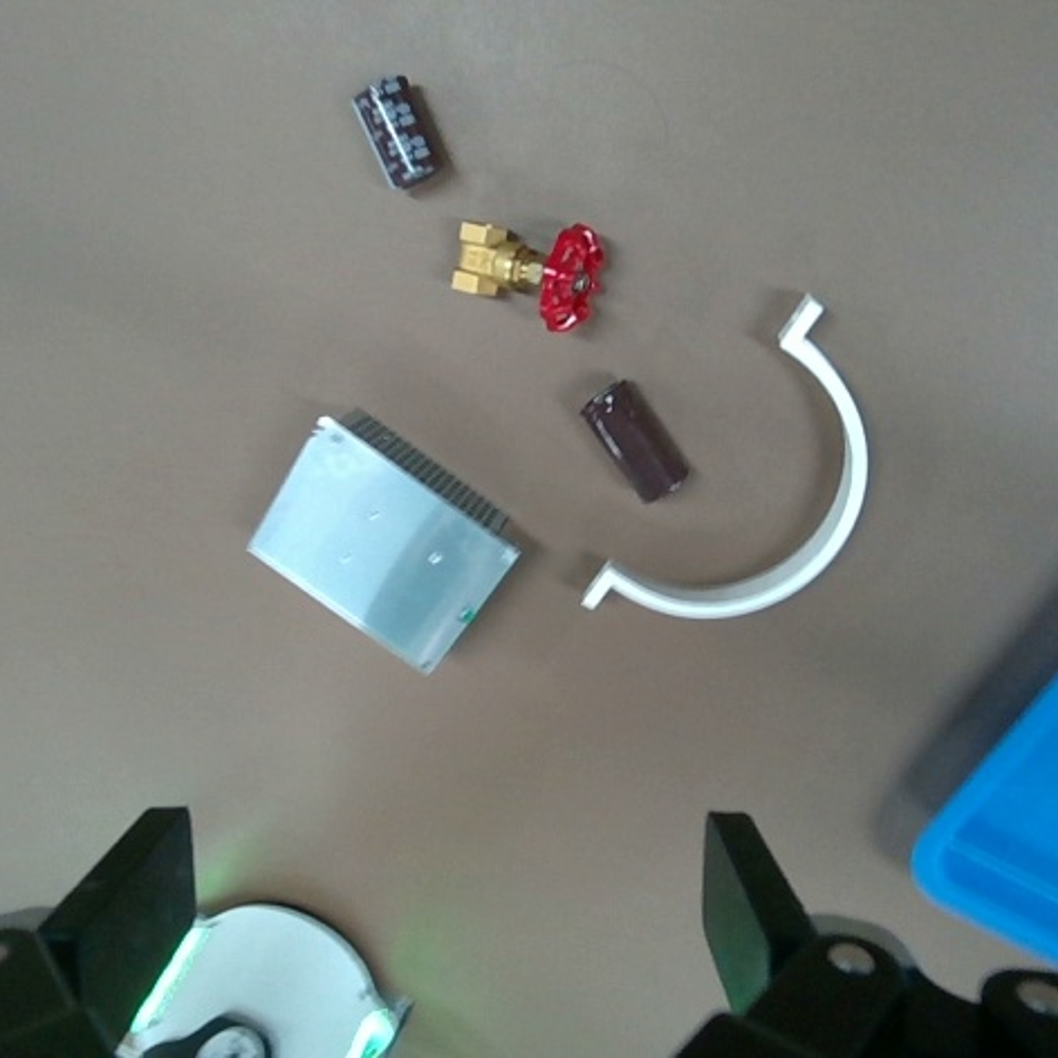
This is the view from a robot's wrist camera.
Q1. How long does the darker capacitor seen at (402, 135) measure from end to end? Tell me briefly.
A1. About 5.0 centimeters, I think.

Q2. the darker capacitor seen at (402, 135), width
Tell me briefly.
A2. About 3.0 centimeters, judging by the image.

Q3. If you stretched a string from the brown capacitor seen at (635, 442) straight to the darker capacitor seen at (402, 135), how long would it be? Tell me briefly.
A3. About 19.0 centimeters apart.

